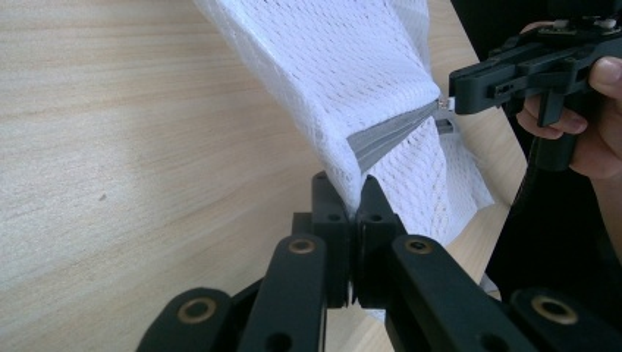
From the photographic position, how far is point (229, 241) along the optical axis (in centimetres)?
12.9

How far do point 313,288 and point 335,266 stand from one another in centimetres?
2.1

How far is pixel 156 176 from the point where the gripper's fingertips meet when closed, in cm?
6.7

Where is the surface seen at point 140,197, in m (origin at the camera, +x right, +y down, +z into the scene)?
(-0.060, 0.007, 0.111)

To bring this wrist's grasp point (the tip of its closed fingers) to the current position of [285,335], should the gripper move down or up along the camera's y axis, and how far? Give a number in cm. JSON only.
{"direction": "down", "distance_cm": 1.7}

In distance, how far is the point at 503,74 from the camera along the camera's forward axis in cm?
19.6

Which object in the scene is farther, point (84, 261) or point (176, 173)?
point (176, 173)

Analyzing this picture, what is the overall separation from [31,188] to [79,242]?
20 mm

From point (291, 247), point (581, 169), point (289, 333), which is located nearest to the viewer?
point (289, 333)

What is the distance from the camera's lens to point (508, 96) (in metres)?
0.203

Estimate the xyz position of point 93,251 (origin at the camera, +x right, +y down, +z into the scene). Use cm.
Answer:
(-6.7, 2.3, 9.7)

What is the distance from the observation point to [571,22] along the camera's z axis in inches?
8.76

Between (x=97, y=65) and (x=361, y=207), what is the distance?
0.347ft

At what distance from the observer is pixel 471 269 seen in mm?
271

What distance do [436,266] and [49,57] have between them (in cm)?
13.1

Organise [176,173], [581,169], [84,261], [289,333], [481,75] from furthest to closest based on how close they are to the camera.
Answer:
[581,169], [481,75], [176,173], [84,261], [289,333]

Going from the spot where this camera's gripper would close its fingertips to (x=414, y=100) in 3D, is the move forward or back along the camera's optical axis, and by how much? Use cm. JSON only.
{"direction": "forward", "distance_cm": 5.6}

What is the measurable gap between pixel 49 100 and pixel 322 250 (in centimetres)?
10.0

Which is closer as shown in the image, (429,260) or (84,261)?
(429,260)

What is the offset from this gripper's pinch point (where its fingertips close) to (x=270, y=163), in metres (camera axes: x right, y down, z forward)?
(-0.029, -0.014, 0.041)

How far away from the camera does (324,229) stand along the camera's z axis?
3.10 inches

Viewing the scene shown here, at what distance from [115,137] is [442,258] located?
11.0cm

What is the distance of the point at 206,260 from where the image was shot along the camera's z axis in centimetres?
12.0

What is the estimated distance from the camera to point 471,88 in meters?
0.195

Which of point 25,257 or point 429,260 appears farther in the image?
point 25,257

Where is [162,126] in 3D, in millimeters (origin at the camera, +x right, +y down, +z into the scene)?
(-58, -19, 123)

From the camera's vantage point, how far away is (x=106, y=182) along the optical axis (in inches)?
4.14
